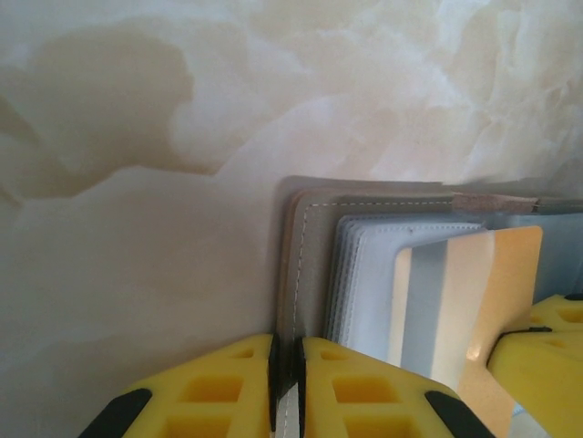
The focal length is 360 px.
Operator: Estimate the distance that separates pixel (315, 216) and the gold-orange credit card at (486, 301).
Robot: Straight line: 7.0 cm.
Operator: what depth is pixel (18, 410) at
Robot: The depth is 6.8 cm.
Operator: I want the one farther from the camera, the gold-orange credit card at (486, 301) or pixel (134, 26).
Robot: Farther: the gold-orange credit card at (486, 301)
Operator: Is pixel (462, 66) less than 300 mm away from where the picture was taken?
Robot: yes
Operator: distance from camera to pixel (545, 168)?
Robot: 14.1 cm from the camera.
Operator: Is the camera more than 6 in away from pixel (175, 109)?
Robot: no
